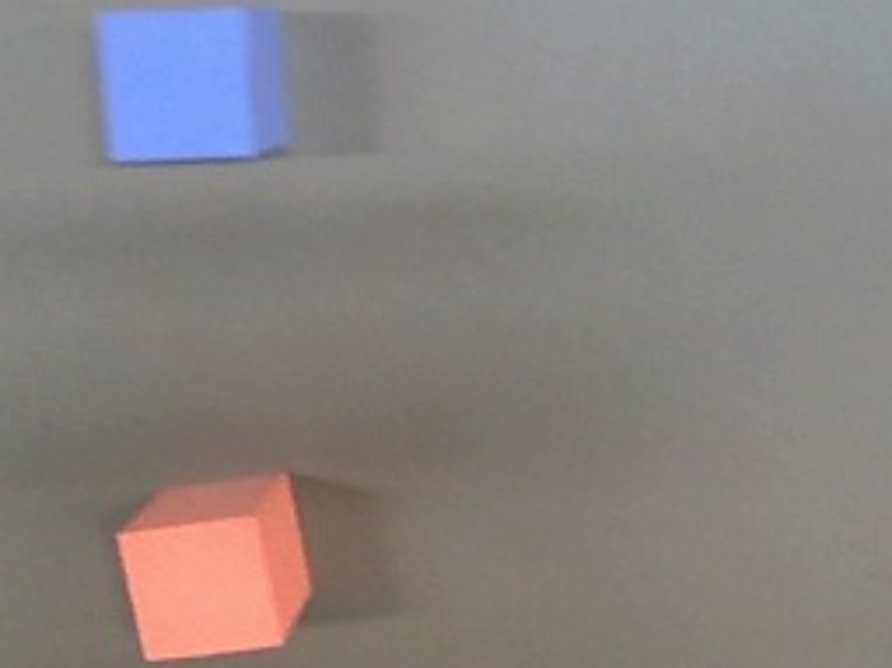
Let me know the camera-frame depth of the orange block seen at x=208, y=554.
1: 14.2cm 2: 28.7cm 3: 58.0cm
3: 58.0cm
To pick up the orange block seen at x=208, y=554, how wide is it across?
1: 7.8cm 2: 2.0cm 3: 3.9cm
1: 7.8cm
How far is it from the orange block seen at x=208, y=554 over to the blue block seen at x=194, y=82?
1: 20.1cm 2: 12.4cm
1: 20.1cm
